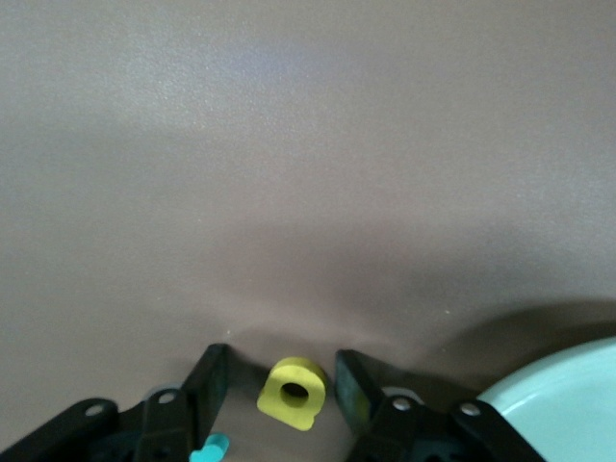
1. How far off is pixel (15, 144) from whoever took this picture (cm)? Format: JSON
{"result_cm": 14.9}
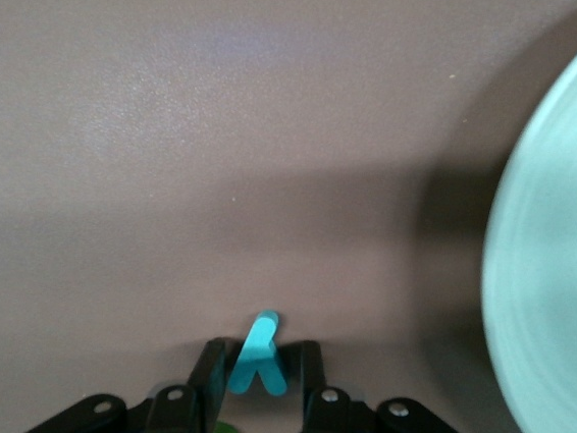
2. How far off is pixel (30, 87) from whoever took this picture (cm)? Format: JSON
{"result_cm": 14.7}
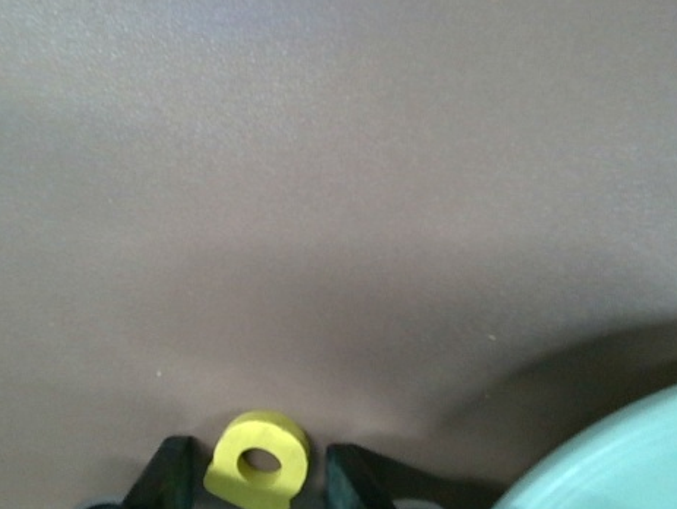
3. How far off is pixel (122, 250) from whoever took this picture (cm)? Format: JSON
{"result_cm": 14.4}
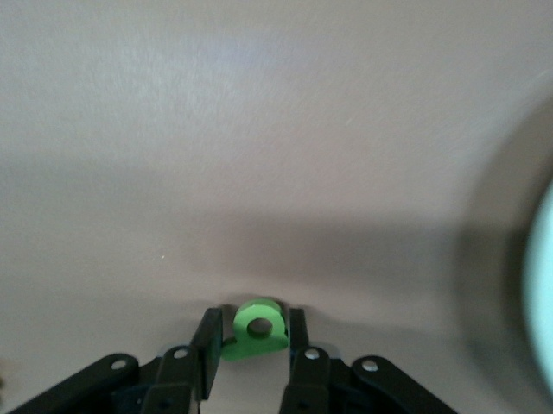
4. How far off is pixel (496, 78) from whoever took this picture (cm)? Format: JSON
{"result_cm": 15.0}
